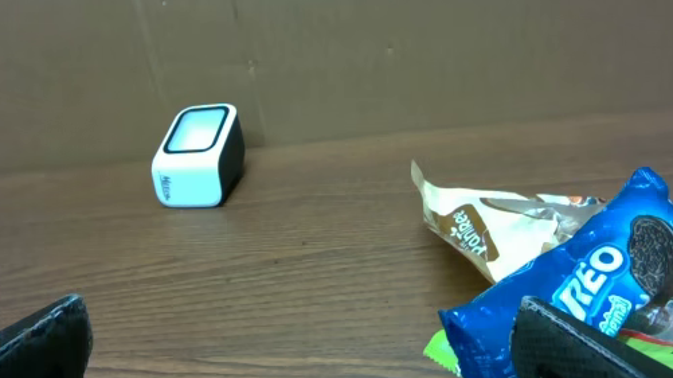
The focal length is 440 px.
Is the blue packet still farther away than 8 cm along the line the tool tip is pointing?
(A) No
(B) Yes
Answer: (B)
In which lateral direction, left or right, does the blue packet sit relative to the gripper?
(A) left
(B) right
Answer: (B)
